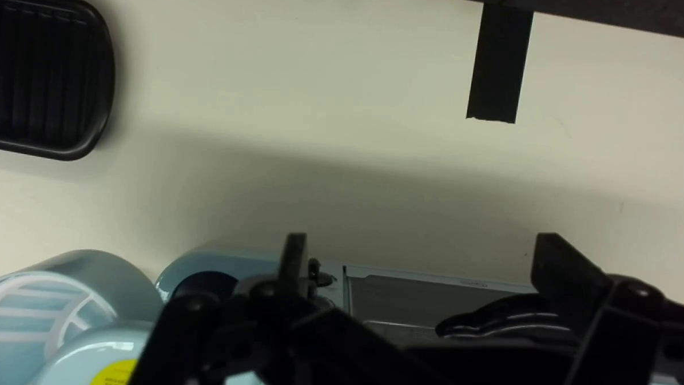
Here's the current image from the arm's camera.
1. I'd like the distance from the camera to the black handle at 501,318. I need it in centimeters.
26.6 centimeters or so.
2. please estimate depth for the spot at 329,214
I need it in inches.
Approximately 17.5 inches.
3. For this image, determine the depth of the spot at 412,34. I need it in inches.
Somewhere near 16.3 inches.
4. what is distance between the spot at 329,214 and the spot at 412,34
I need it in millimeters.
Somewhere around 199 millimeters.
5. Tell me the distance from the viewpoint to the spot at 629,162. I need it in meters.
About 0.436 meters from the camera.
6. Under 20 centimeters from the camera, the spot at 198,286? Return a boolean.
false
